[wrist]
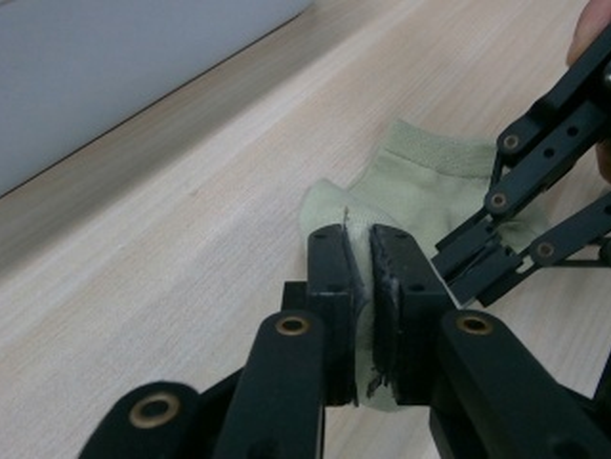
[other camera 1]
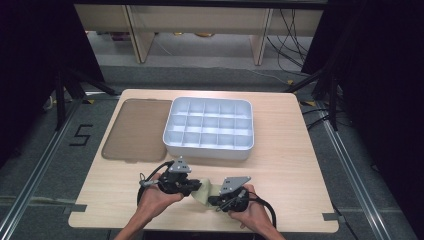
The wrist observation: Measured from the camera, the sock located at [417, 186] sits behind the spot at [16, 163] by four centimetres.
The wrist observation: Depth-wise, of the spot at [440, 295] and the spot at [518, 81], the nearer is the spot at [440, 295].
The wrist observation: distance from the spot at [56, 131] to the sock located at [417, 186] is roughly sixteen centimetres
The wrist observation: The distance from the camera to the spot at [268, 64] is twenty-three centimetres.
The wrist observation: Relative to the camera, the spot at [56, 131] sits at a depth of seventeen centimetres.
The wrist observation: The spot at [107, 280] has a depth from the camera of seventeen centimetres.
